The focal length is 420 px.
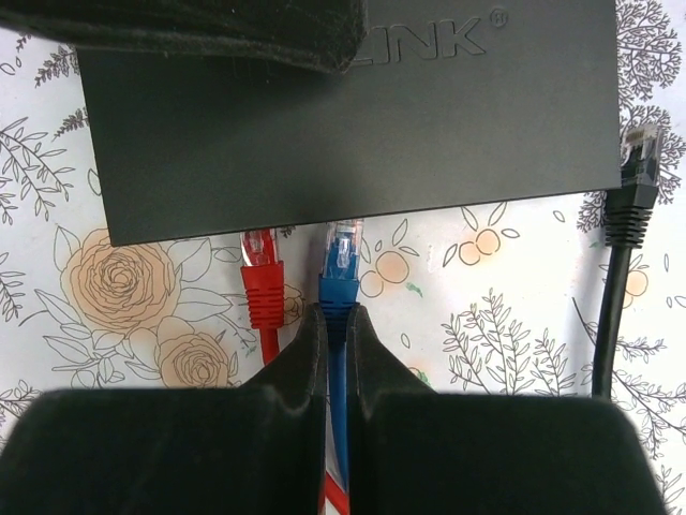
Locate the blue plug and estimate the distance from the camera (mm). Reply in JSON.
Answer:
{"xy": [341, 252], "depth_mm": 140}

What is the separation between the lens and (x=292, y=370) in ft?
0.29

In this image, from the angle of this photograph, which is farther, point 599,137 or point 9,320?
point 9,320

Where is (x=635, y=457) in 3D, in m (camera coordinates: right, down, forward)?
(0.022, 0.015, 0.031)

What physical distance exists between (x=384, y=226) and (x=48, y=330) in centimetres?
12.9

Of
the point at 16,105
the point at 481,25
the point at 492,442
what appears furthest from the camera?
the point at 16,105

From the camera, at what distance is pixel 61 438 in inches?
1.26

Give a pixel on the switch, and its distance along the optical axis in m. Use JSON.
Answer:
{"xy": [354, 118], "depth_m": 0.124}

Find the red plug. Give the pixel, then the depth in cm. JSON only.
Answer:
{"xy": [261, 281], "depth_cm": 14.1}

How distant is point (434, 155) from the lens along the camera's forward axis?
12.6 cm

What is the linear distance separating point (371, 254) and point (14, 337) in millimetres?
134

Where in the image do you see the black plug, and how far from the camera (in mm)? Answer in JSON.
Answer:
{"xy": [632, 177], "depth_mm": 145}

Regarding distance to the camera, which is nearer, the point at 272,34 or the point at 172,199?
the point at 272,34

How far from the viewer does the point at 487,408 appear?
0.109 feet

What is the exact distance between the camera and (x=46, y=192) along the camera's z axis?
0.15m

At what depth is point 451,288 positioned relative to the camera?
158 mm

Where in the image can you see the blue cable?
(337, 418)

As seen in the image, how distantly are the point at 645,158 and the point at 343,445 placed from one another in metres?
0.15

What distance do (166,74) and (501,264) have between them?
12.8cm

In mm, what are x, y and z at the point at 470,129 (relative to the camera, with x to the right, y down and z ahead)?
(38, -40, 126)

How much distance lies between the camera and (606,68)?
123 millimetres

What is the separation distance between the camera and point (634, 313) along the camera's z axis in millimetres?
162
